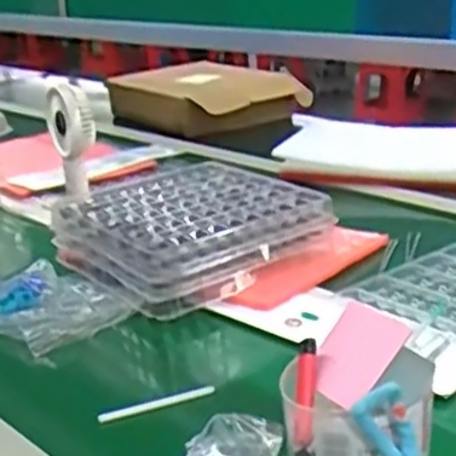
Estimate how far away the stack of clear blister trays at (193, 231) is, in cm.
97.1
